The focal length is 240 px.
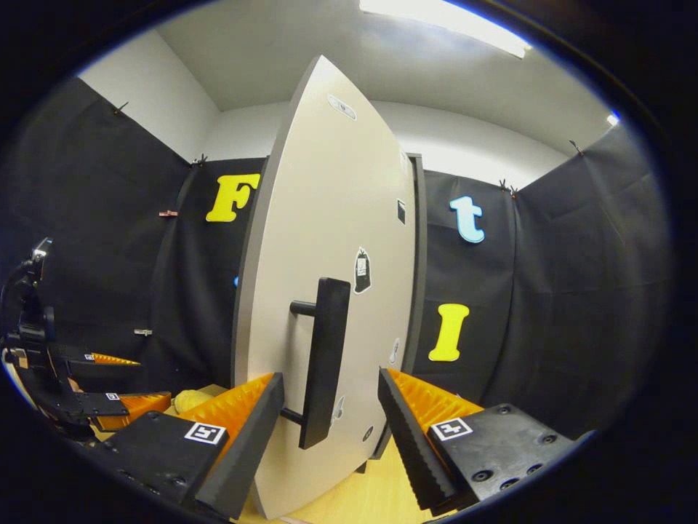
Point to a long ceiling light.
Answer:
(445, 20)

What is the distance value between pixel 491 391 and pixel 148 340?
140.2 centimetres

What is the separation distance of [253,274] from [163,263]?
924mm

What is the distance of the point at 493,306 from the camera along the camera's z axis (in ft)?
2.459

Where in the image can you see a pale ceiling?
(308, 51)

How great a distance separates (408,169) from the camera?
0.378 meters

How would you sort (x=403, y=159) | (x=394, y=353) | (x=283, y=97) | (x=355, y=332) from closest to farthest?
1. (x=355, y=332)
2. (x=394, y=353)
3. (x=403, y=159)
4. (x=283, y=97)

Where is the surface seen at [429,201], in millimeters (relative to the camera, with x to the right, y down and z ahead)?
(315, -262, 833)

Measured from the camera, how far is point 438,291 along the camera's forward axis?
0.774m

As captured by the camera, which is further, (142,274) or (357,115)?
(142,274)

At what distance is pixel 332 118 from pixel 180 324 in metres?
0.962

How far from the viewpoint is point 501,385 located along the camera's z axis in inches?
25.10

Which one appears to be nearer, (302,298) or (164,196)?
(302,298)

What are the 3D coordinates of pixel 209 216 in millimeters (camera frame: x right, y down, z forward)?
(-582, -223, 826)

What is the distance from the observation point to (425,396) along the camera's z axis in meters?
0.094

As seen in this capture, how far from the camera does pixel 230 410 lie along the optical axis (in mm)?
77

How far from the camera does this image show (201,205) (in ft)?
2.757

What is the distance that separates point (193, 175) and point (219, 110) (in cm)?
93.0

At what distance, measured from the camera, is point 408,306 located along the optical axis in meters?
0.336
